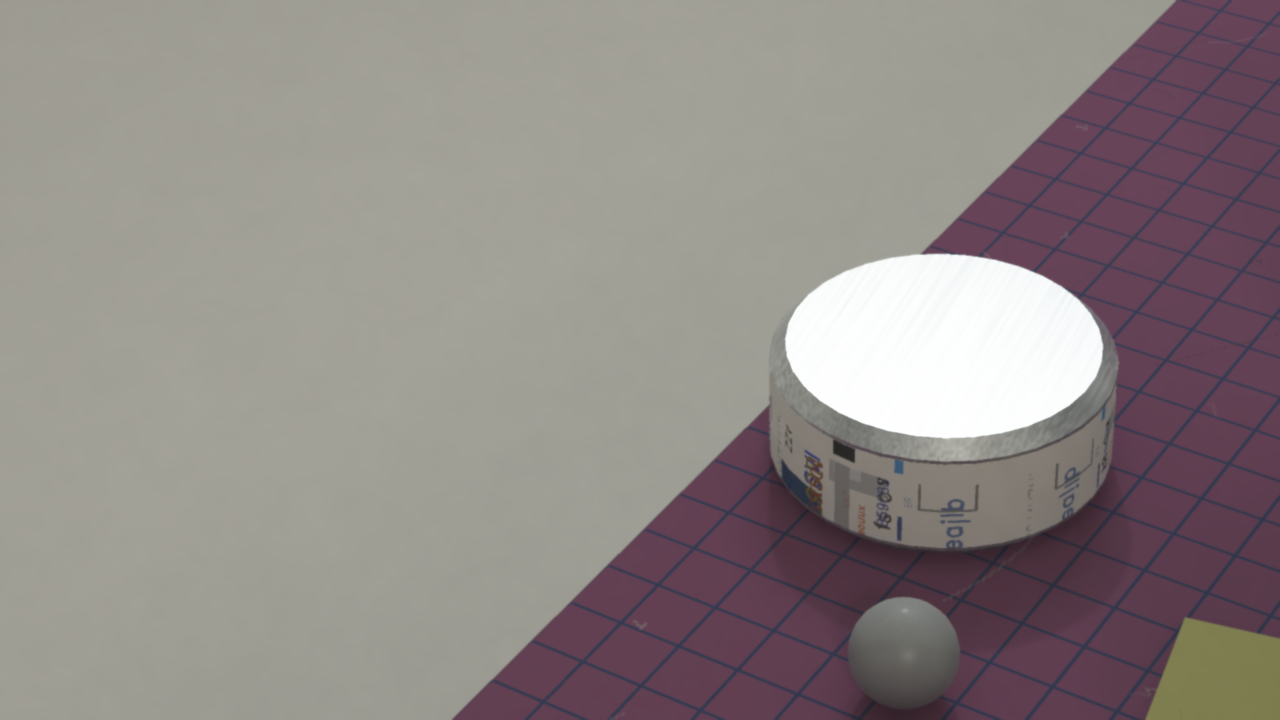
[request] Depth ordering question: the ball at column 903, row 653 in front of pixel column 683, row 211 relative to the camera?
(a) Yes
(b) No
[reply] (a)
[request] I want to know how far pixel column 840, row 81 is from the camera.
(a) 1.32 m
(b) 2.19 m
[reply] (b)
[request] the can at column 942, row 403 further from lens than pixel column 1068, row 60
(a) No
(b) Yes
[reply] (a)
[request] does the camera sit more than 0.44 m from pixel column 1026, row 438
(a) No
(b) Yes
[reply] (b)
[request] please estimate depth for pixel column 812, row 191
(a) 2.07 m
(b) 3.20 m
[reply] (a)
